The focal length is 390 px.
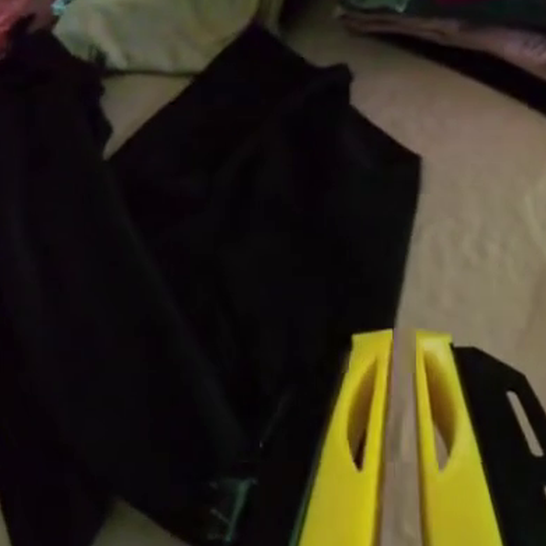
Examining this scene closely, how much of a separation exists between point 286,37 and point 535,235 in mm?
381

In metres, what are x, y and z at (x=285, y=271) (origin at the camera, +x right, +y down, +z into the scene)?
(0.009, -0.001, 0.301)

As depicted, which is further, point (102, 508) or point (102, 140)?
point (102, 140)

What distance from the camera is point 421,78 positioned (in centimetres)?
36.6

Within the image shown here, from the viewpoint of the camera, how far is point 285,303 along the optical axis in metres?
0.290

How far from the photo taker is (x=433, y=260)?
275 millimetres

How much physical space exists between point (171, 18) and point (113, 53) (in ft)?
0.324

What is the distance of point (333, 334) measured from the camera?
0.271 metres

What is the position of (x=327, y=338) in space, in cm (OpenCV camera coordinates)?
(3.7, 4.5, 27.1)

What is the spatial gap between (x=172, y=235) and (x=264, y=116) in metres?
0.142

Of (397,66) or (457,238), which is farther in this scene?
(397,66)

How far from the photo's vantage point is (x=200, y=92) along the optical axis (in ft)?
1.374

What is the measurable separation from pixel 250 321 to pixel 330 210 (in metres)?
0.107

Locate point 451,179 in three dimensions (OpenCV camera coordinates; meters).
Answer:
(0.143, -0.083, 0.301)

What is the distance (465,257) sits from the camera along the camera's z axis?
0.268 m

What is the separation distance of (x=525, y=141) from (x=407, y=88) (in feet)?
0.427

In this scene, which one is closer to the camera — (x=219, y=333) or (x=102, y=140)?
(x=219, y=333)

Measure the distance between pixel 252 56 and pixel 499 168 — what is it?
291 millimetres

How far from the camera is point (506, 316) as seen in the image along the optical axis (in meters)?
0.240

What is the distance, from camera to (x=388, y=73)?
38.0cm

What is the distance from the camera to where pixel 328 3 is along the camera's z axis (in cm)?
47.6
